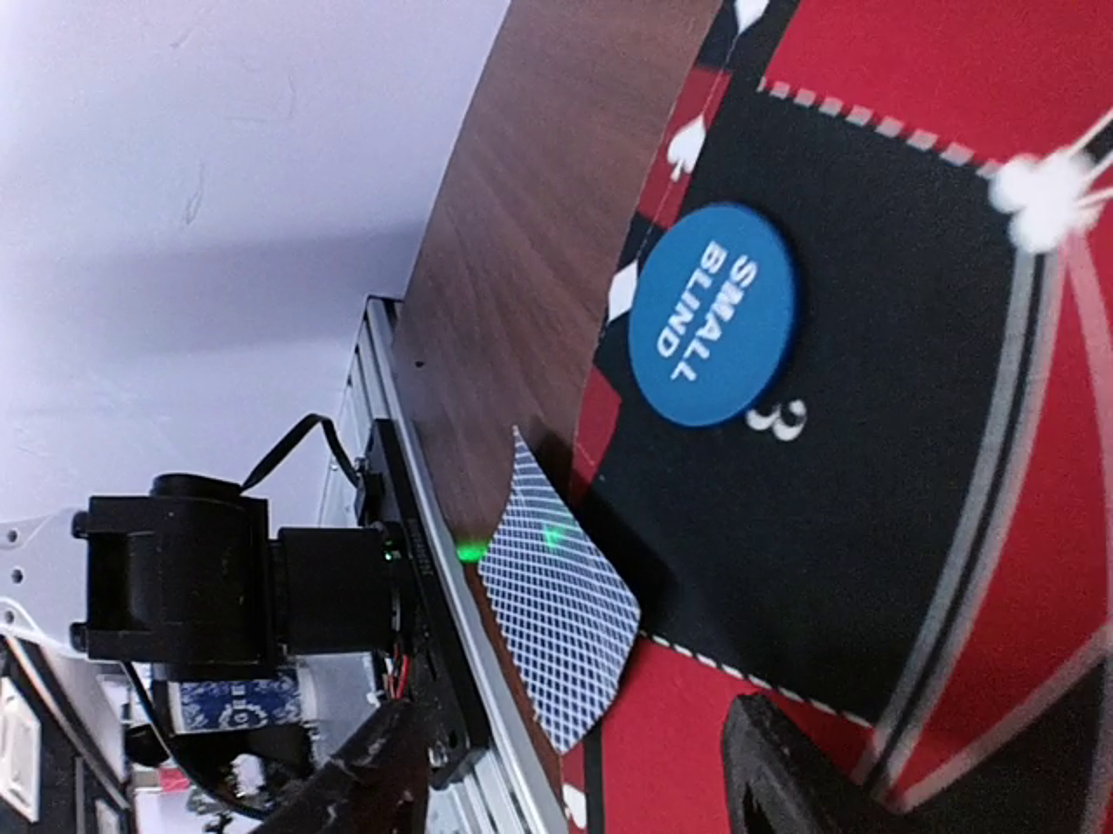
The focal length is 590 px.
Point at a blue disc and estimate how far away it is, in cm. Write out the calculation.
Pixel: (713, 313)
Endpoints: (687, 424), (739, 206)
Size in the image = sqrt((739 - 687)^2 + (424 - 206)^2) = 224 px
Physical size: about 4.8 cm
Depth = focal length * physical size / size in the image = 590 * 4.8 / 224 = 12.6 cm
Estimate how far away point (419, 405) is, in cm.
29.7
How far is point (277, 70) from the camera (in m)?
0.283
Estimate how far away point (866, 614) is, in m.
0.089
